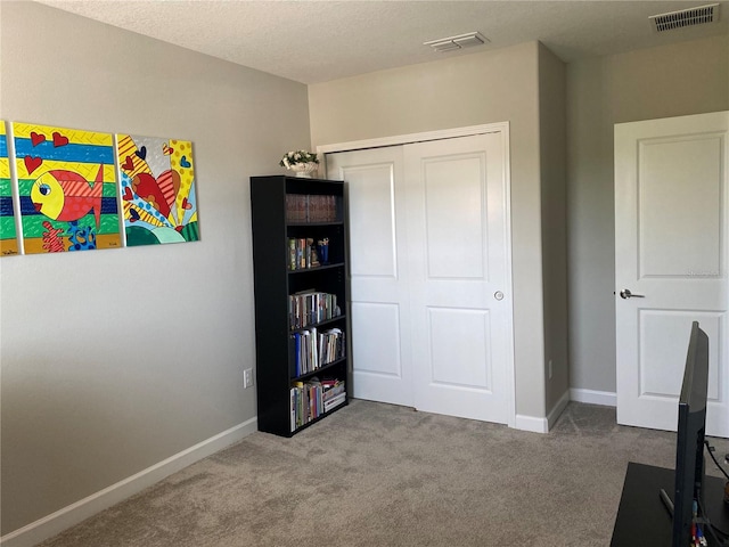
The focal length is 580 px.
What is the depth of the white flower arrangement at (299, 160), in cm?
402.7
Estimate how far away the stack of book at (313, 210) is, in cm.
413.7
